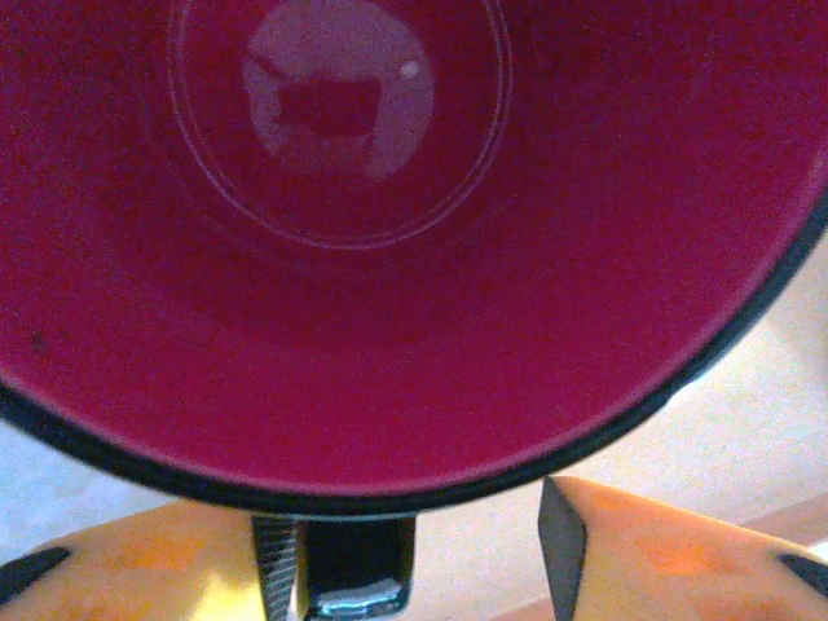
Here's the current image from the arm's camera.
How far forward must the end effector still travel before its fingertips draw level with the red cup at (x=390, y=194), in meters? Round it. ~0.05 m
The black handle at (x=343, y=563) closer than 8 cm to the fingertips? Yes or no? yes
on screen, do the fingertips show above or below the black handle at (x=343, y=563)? above
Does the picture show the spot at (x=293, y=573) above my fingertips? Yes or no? no
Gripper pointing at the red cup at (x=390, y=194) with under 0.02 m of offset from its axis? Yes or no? no
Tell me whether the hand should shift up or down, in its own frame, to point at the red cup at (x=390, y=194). up
